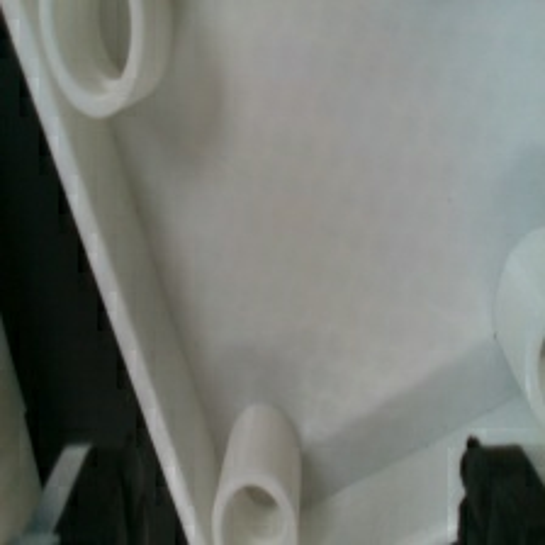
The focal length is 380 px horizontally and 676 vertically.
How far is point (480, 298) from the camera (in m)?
0.146
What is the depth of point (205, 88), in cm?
14.2
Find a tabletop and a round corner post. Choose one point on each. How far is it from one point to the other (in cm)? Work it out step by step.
Tabletop: pixel (324, 205), depth ≈ 14.6 cm
Round corner post: pixel (254, 478), depth ≈ 14.0 cm
Offset in the image plane ≈ 6.2 cm
Depth offset = 14.6 − 14.0 = 0.6 cm
Straight-line distance = √(offset in the image plane² + depth offset²) = √(6.2² + 0.6²) = 6.2 cm
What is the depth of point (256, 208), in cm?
14.9
